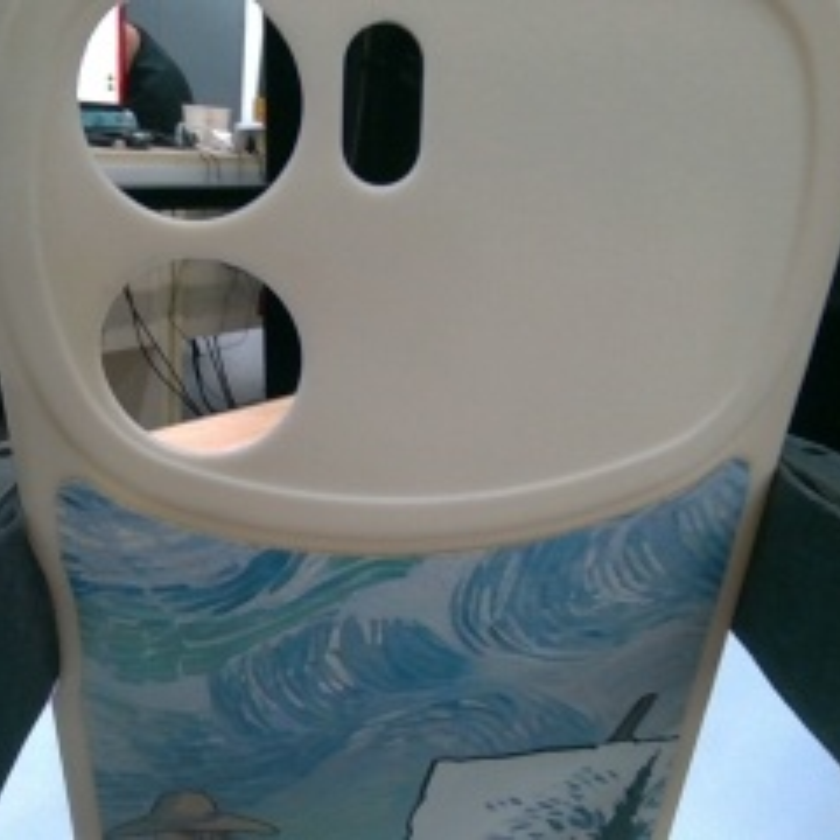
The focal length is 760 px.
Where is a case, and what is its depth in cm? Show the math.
Pixel: (418, 439)
Opposite edges: (12, 420), (785, 420)
Size in the image = 785 − 12 = 773 px
Real size ≈ 7.0 cm
Distance from the camera = focal length × real size / size in the image = 760 × 7.0 / 773 = 6.9 cm
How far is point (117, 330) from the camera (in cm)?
162.1
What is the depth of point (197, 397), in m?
1.87
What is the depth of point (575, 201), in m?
0.06
